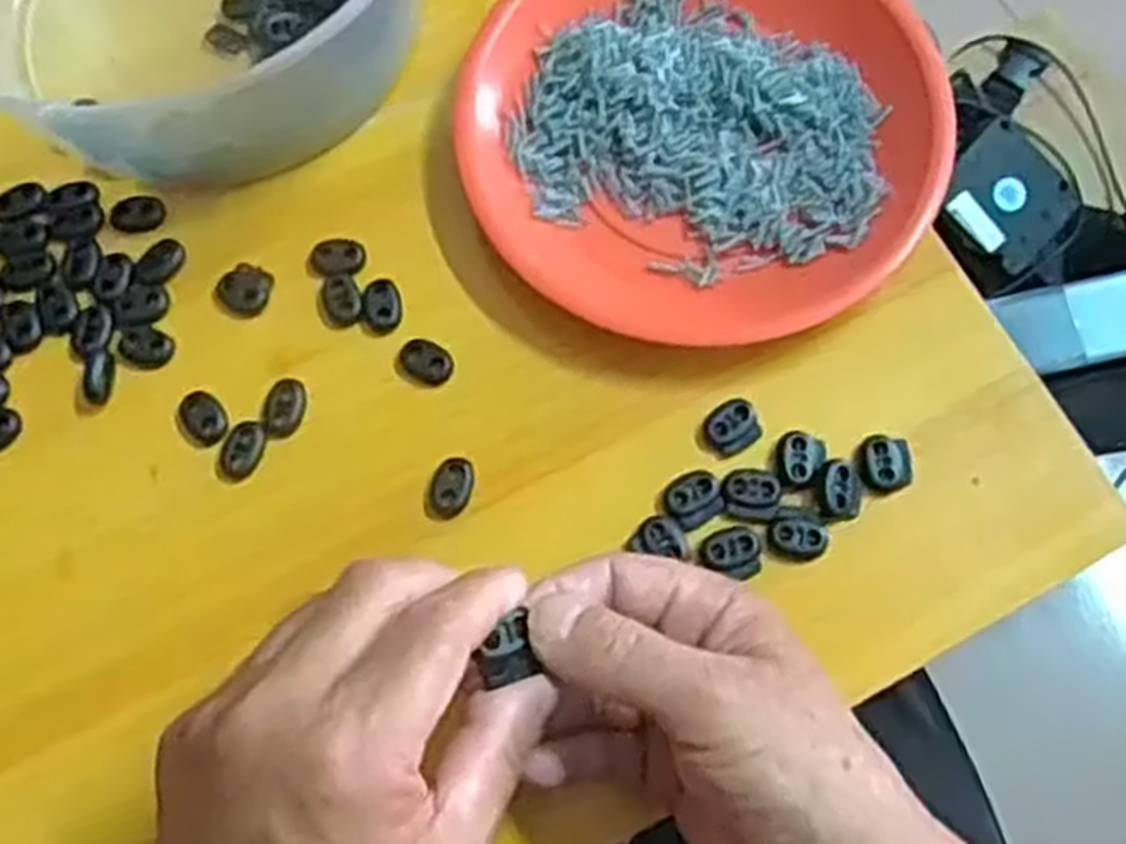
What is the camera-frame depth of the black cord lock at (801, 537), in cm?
41.8
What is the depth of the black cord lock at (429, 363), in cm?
44.8
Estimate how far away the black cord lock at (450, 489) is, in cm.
43.1
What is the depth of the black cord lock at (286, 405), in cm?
44.3
